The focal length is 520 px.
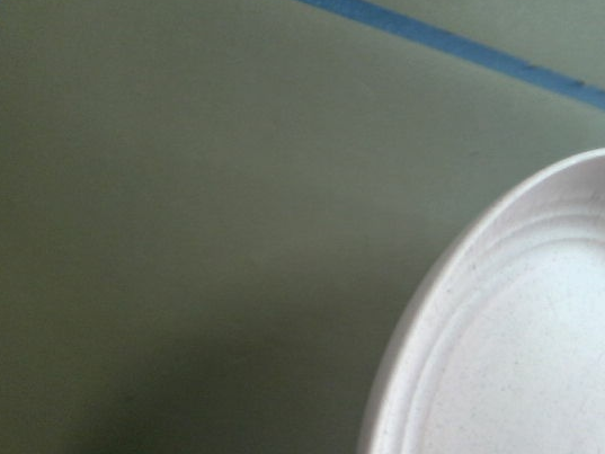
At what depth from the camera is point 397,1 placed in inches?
9.55

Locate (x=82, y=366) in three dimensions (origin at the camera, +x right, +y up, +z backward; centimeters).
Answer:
(-9.2, -5.9, -22.1)

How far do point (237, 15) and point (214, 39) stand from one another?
0.048ft

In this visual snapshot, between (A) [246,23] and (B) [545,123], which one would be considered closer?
(A) [246,23]

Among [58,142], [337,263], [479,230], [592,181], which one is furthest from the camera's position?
[337,263]

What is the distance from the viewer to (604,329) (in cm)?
21.3

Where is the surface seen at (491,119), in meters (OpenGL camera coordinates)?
(0.093, 0.053, -0.257)

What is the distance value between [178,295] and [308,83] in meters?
0.110

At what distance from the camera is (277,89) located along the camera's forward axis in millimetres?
233

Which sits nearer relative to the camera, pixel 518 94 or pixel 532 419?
pixel 532 419

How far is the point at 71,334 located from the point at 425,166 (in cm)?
17.4

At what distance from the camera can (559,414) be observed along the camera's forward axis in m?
0.203

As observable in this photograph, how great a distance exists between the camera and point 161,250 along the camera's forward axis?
0.740ft

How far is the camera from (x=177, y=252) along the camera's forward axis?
227mm

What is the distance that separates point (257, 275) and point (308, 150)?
6.1 centimetres

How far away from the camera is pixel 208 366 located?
0.233 m

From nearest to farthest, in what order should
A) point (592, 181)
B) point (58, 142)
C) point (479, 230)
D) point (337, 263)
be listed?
point (479, 230) → point (592, 181) → point (58, 142) → point (337, 263)

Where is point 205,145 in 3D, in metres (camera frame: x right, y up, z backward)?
(-0.042, 0.035, -0.228)

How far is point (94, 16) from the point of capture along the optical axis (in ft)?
0.708

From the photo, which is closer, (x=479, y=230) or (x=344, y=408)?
(x=479, y=230)

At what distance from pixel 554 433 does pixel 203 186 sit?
17.6 cm

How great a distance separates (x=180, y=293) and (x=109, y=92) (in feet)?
0.290

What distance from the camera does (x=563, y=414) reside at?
20.4cm
